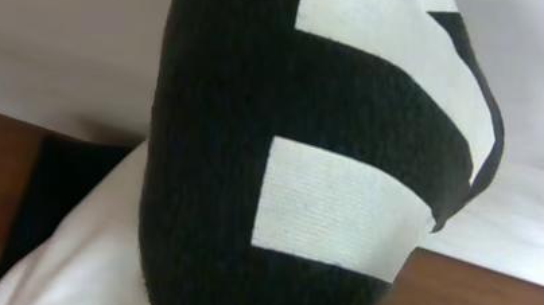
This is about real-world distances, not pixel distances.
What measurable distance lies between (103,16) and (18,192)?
0.758 feet

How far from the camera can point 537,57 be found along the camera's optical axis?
0.685 ft

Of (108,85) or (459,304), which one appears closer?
(108,85)

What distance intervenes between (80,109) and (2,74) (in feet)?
0.239

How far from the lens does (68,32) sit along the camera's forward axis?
0.293 m

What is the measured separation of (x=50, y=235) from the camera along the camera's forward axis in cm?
32.3

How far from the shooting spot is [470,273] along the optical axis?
404 millimetres

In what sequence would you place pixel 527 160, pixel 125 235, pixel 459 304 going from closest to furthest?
1. pixel 527 160
2. pixel 125 235
3. pixel 459 304

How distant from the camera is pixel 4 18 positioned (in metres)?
0.301

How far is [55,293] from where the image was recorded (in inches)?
11.90

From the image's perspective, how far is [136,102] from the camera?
1.130 ft

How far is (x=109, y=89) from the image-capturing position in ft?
1.113

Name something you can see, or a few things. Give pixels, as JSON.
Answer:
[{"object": "black shirt", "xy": [267, 173]}]

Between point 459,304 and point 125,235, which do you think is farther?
point 459,304

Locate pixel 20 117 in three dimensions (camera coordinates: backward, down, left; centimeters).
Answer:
(-44.3, -3.6, 26.2)

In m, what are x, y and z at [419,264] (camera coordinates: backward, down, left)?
(-0.406, 0.102, -0.135)

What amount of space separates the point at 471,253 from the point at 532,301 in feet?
0.229

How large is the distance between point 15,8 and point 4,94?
0.491 feet
